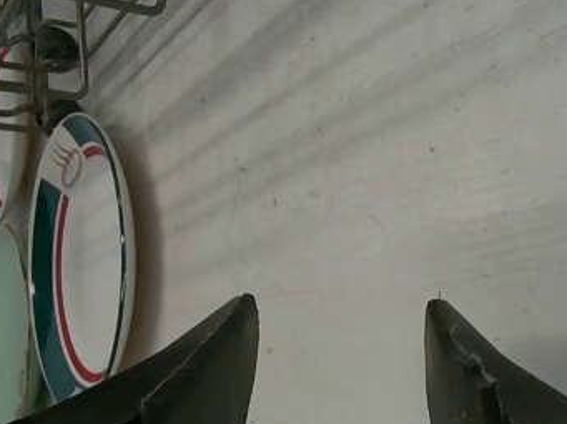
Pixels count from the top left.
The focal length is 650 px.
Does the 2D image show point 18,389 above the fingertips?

No.

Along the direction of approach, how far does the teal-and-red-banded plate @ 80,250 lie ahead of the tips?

0.212 metres.

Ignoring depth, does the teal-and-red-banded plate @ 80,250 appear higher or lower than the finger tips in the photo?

Higher.

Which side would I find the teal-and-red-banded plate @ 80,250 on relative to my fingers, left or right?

Left.

